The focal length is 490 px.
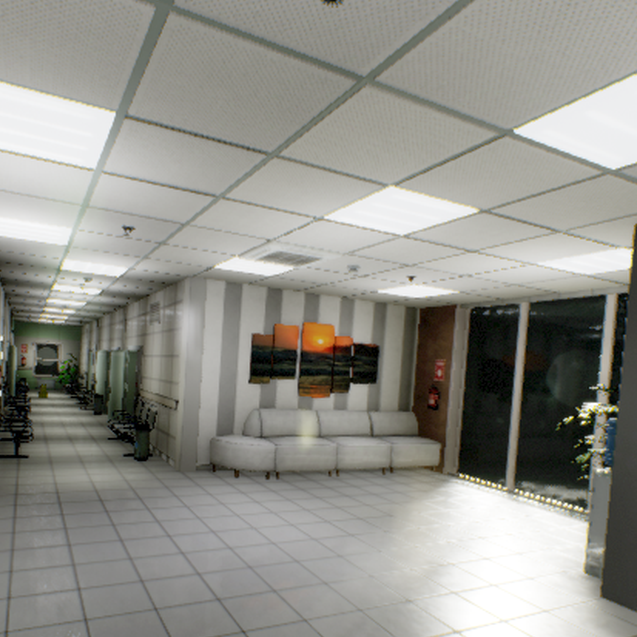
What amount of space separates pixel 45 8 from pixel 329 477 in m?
7.65

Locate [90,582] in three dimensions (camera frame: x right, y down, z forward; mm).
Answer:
(-1871, 2161, 3597)

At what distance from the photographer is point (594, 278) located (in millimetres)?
7142

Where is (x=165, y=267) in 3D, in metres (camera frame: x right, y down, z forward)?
(-2.37, -0.76, 7.51)

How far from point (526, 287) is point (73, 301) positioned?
420 inches

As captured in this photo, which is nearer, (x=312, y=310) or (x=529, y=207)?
(x=529, y=207)

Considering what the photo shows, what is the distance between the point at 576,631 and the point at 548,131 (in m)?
3.53

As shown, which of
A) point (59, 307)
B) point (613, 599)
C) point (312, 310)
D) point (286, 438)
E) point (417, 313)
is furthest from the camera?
point (59, 307)

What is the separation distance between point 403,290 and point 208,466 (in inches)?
176

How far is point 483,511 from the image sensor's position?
23.3ft

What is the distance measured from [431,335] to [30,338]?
19.8 metres

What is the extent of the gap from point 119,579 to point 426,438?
24.2ft

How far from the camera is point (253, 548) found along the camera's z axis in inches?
186

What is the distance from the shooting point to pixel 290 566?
4.37 metres

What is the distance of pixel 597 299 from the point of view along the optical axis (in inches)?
316

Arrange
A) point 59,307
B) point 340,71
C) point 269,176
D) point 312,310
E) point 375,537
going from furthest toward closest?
point 59,307 → point 312,310 → point 375,537 → point 269,176 → point 340,71

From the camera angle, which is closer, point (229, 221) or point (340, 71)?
point (340, 71)

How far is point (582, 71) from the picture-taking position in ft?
8.52

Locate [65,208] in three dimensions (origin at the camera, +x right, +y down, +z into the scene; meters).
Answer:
(-2.50, -1.06, 4.77)

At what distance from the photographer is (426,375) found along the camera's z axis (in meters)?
10.4

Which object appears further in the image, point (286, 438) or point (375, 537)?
point (286, 438)

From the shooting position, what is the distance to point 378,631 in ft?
11.1

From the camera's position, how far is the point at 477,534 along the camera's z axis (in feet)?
19.6
